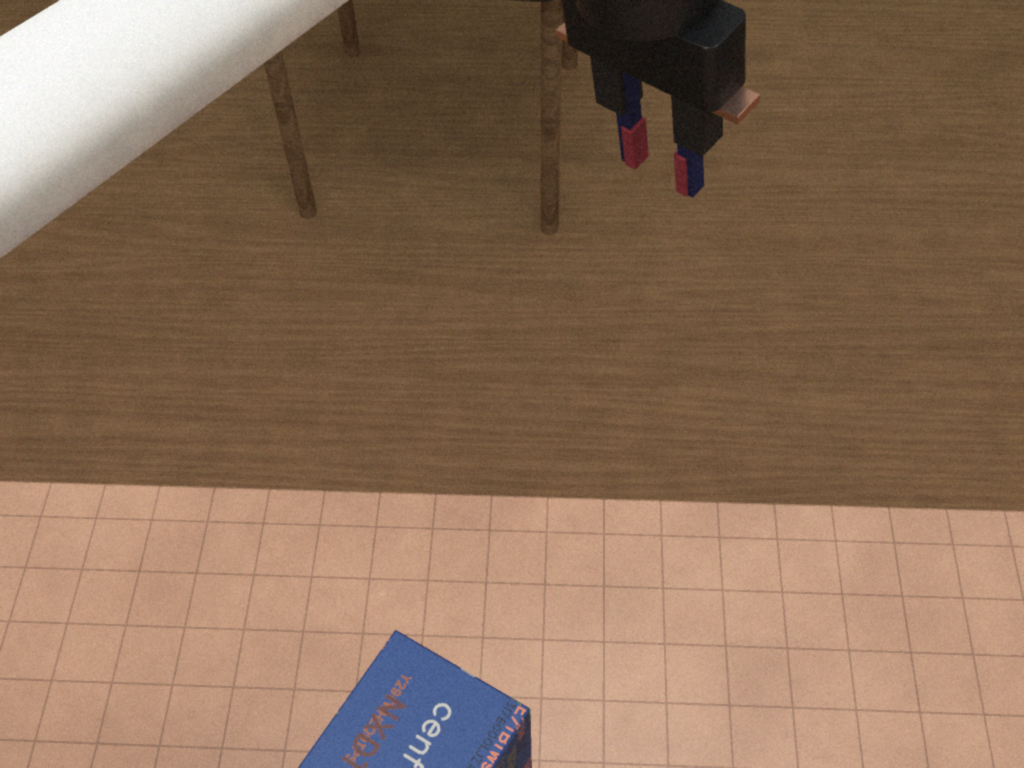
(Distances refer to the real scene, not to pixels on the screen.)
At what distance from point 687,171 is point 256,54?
0.383 meters

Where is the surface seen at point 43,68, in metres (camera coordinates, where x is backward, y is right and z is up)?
(-0.293, -0.114, 0.077)

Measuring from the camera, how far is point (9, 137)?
0.284m

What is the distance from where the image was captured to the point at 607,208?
188.0cm

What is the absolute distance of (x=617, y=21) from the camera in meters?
0.576

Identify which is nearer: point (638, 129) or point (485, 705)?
point (485, 705)

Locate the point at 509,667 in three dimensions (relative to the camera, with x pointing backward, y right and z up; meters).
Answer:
(-0.626, -0.001, -0.148)

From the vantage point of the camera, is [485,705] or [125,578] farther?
[125,578]

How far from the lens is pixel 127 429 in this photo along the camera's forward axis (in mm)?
1662

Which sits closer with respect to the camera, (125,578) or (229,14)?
(229,14)

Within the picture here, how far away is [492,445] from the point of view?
1635 mm

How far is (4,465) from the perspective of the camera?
5.355ft

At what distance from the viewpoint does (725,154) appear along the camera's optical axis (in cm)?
194.3

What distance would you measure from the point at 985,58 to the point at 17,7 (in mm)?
1724

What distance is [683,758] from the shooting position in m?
0.597

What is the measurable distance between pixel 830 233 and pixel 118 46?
5.417 ft

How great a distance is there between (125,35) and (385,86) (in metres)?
1.799

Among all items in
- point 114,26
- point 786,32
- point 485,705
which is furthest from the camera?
point 786,32

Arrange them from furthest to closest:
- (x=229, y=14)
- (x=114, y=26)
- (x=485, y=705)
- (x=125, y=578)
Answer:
(x=125, y=578), (x=485, y=705), (x=229, y=14), (x=114, y=26)

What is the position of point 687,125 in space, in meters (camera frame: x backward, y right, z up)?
(-0.644, 0.094, 0.139)

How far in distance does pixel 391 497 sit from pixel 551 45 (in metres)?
1.008

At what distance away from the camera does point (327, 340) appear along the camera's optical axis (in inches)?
68.62

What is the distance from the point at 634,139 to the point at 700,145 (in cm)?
5.9
